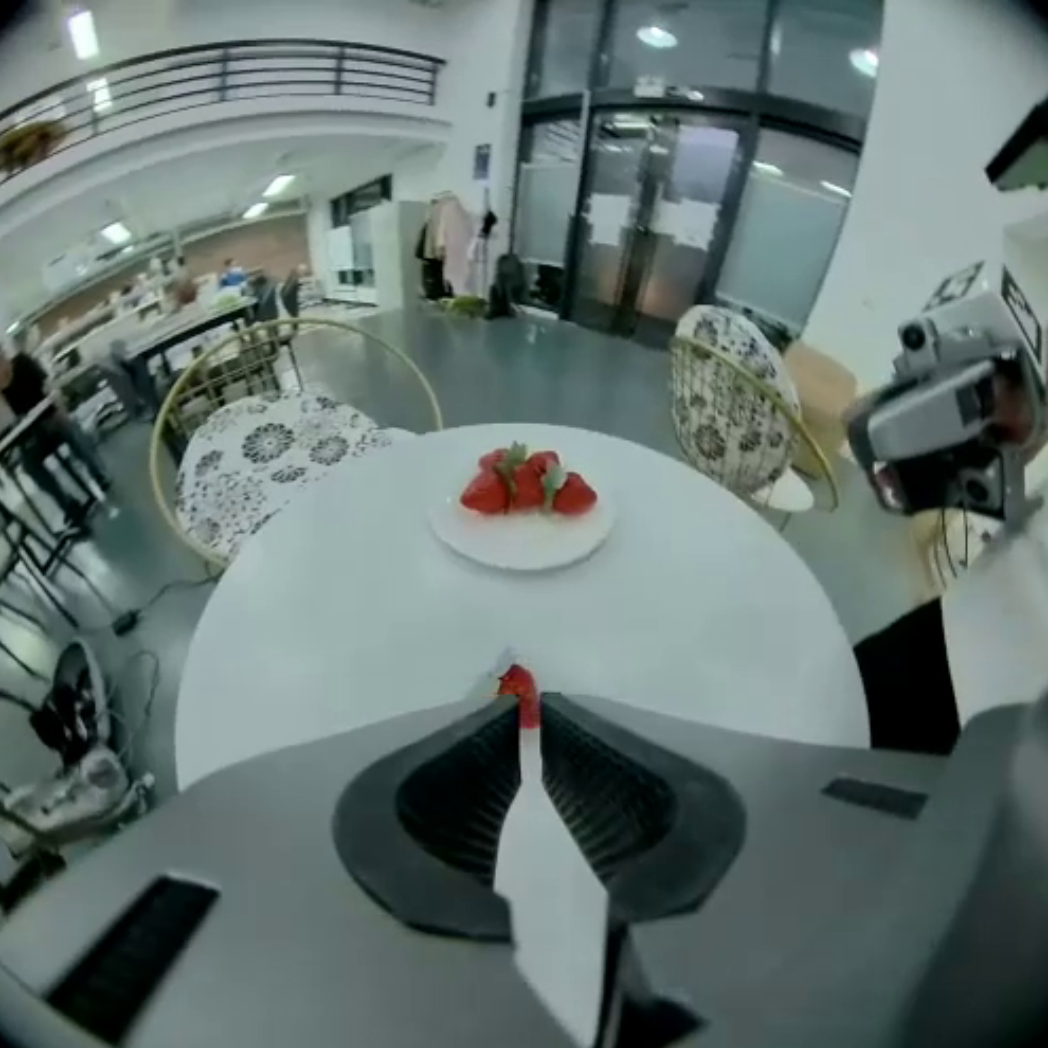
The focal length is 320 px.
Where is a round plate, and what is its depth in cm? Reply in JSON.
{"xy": [519, 540], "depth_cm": 22.9}
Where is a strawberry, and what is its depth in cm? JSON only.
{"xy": [488, 494], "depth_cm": 23.6}
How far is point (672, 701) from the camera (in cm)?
16.5
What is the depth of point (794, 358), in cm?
161.4
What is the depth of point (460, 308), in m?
3.38
